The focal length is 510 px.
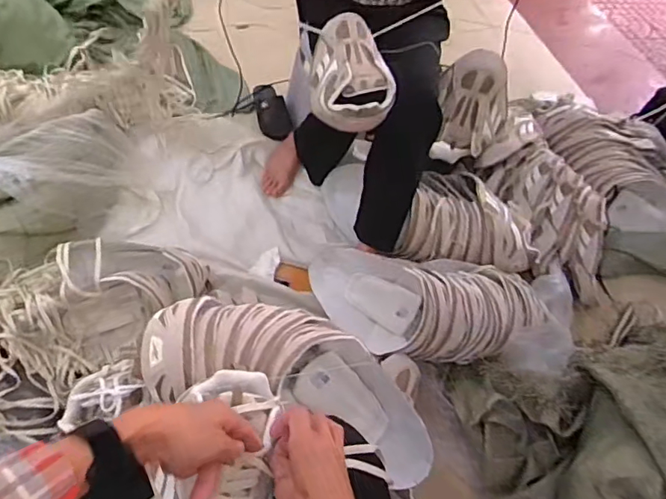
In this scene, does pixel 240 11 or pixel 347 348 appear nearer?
pixel 347 348

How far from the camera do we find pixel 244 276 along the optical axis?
3.522 ft

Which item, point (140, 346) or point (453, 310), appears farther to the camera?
point (453, 310)

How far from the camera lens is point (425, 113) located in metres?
1.065

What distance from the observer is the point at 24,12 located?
131.2 cm

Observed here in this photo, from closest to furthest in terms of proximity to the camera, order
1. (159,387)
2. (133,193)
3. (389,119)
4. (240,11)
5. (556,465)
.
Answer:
(159,387)
(556,465)
(389,119)
(133,193)
(240,11)

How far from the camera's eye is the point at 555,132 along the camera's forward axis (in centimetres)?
137.6

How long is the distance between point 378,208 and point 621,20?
5.938ft

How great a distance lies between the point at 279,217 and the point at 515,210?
0.550 metres

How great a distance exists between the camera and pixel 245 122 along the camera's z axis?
4.610ft

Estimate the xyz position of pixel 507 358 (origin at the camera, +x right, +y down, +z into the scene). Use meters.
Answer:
(0.339, 0.211, 1.008)

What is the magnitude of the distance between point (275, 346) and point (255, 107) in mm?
966

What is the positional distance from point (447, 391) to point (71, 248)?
767mm

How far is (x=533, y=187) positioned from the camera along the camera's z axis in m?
1.257

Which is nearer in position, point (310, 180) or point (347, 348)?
point (347, 348)

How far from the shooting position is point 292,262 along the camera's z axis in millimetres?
1165

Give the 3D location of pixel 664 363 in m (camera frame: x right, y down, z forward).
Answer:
(0.633, 0.218, 1.003)

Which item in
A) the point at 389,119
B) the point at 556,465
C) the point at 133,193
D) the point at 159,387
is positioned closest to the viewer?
the point at 159,387

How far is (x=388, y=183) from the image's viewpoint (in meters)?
1.123

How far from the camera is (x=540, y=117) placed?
142.9 centimetres

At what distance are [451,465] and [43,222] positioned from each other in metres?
0.933

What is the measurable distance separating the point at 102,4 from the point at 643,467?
1.815m

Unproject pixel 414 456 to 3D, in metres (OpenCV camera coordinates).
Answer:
(0.107, 0.274, 0.681)
